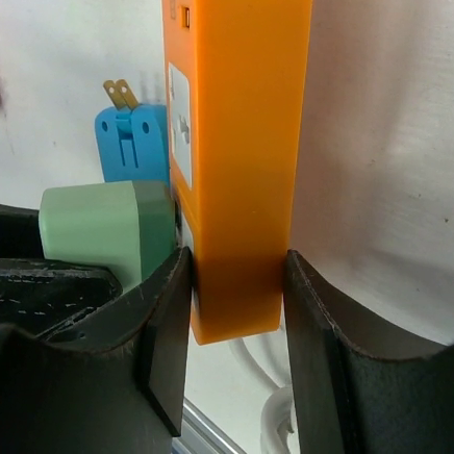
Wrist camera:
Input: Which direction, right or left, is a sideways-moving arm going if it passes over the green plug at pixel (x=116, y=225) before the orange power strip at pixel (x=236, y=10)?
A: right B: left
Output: A
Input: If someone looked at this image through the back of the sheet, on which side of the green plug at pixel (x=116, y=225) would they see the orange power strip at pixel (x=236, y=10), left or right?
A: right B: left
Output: B
